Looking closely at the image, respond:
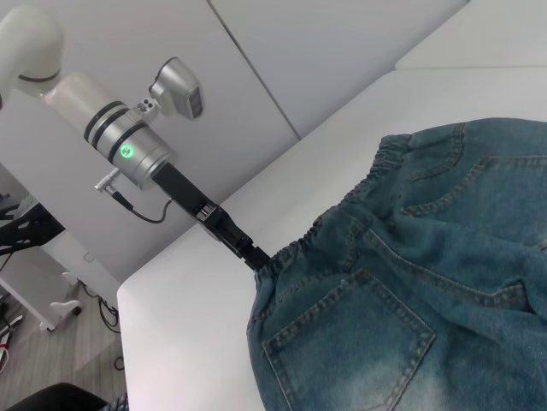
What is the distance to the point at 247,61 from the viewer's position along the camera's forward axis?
2.720 feet

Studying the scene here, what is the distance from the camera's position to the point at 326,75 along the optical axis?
0.884 m

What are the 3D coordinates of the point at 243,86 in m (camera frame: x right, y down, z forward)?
(-0.058, -0.194, 0.840)

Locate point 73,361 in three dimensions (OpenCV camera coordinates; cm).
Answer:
(-94.2, 71.2, 240.2)

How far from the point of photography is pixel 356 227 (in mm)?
520

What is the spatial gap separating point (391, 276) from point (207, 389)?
200mm

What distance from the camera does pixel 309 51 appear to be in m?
0.859

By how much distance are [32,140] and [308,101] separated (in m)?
0.437

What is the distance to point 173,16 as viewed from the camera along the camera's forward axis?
2.516ft

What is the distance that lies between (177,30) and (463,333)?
24.12 inches

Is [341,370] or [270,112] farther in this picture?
[270,112]

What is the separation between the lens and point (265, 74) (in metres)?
0.847

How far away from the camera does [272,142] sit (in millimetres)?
893

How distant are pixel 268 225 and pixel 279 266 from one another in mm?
138

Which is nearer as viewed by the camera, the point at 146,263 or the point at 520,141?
the point at 520,141

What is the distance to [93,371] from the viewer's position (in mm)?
2199

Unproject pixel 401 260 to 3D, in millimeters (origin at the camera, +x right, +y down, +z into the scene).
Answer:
(106, 47, 449)

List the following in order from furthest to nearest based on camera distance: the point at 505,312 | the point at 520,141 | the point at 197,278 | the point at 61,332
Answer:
the point at 61,332, the point at 197,278, the point at 520,141, the point at 505,312

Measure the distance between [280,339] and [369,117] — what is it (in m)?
0.433

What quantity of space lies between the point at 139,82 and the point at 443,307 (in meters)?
0.581

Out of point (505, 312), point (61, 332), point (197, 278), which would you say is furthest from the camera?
point (61, 332)

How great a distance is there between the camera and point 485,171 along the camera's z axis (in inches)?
19.11

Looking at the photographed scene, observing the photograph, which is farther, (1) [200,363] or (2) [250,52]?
(2) [250,52]
